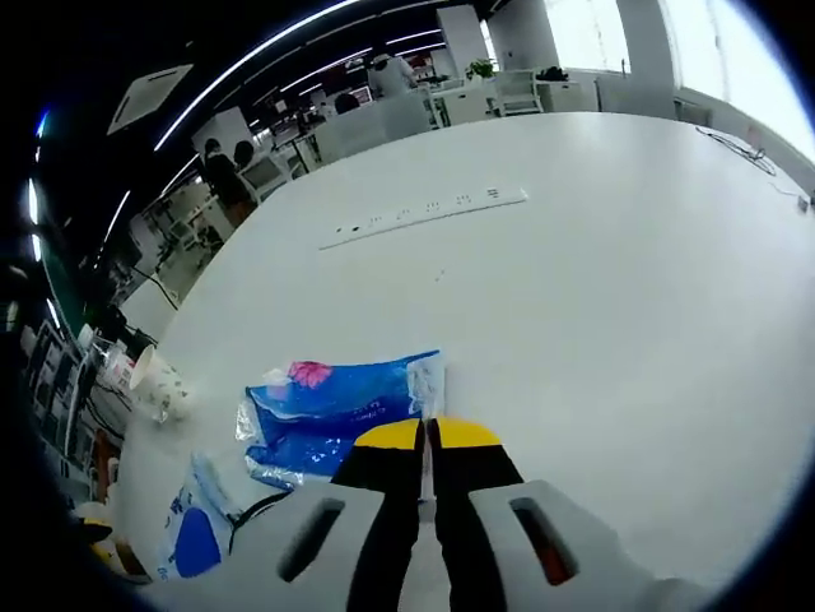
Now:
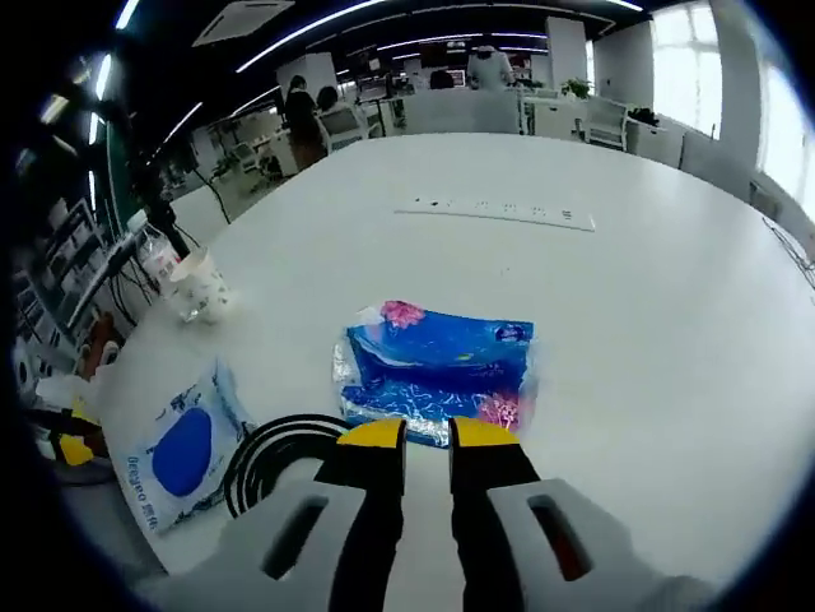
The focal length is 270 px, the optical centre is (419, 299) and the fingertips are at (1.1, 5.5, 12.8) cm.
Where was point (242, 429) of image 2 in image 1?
[229, 520]
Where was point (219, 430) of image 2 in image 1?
[216, 524]
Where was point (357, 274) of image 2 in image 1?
[297, 328]
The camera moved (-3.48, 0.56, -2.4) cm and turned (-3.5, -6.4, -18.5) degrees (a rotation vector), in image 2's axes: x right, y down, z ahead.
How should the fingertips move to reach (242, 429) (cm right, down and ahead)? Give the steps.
Match in image 1: (229, 520)
Lens distortion: too large to triangulate
Depth by eye ~ 17.0 cm
Right of the camera ~ -14.8 cm
Down from the camera ~ 10.9 cm
From the fingertips = (right, down, depth) - fingertips = (-14.8, 10.9, 17.0) - (1.1, 5.5, 12.8) = (-15.9, 5.4, 4.2) cm
Between the fingers? no
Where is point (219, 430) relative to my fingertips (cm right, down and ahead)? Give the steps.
Match in image 1: (216, 524)
Lens distortion: too large to triangulate
Depth by eye ~ 16.8 cm
Right of the camera ~ -17.7 cm
Down from the camera ~ 11.6 cm
From the fingertips = (right, down, depth) - fingertips = (-17.7, 11.6, 16.8) - (1.1, 5.5, 12.8) = (-18.8, 6.1, 4.0) cm
Between the fingers? no
